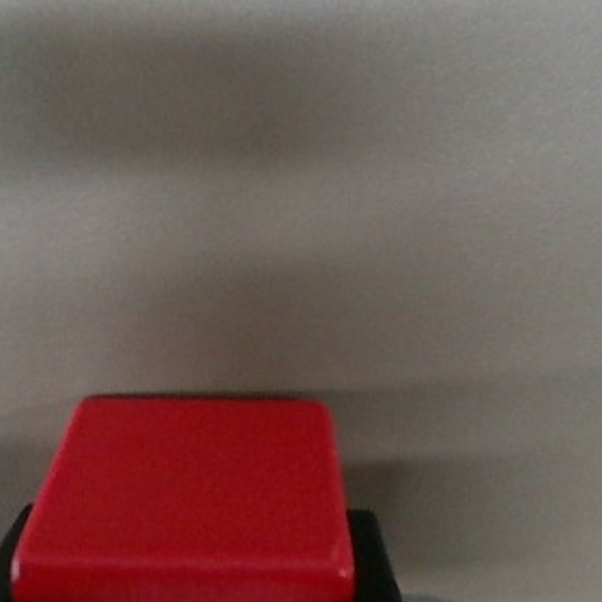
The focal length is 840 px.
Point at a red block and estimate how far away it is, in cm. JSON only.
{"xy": [183, 562], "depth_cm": 11.9}
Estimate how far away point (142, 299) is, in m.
0.152
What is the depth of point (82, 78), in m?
0.140
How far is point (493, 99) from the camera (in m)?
0.144
